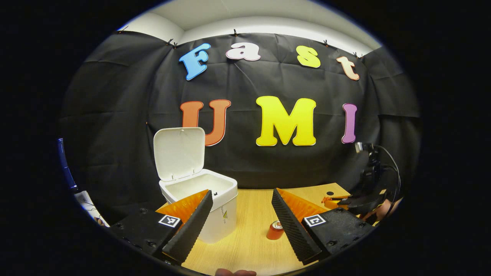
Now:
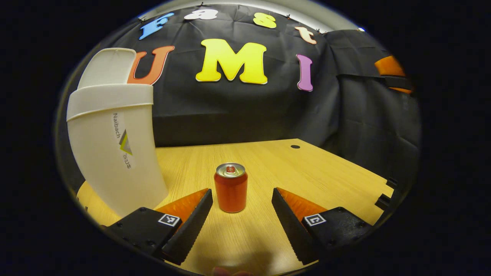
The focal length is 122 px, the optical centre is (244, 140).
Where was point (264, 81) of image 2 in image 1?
[313, 142]
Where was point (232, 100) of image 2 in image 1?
[286, 160]
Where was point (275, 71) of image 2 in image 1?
[324, 129]
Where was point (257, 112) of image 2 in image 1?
[305, 168]
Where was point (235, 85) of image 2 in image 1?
[289, 148]
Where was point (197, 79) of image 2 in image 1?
[257, 143]
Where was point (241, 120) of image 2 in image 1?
[292, 174]
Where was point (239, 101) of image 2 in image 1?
[292, 161]
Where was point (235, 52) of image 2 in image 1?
[288, 113]
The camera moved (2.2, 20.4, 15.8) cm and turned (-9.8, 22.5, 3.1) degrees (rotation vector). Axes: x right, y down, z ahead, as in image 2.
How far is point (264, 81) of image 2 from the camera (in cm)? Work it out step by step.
Match in image 1: (313, 142)
Lens distortion: too large to triangulate
Estimated depth: about 51.8 cm
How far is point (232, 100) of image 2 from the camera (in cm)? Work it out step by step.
Match in image 1: (286, 160)
Lens distortion: too large to triangulate
Estimated depth: about 51.1 cm
